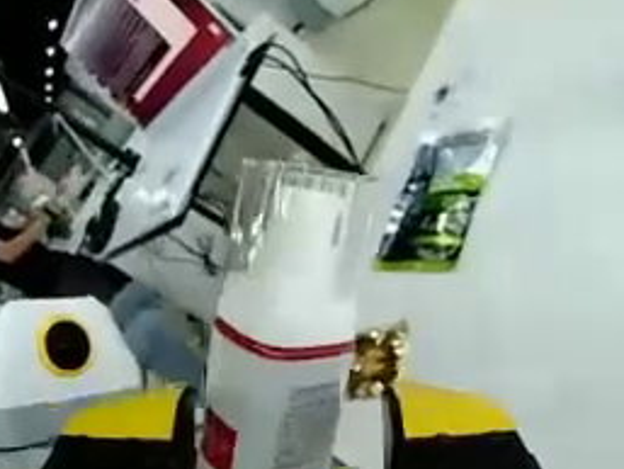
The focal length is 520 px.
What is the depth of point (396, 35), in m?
2.895
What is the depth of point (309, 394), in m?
0.100
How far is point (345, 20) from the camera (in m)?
3.980
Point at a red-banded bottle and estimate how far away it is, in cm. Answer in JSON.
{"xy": [282, 375], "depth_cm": 9.9}
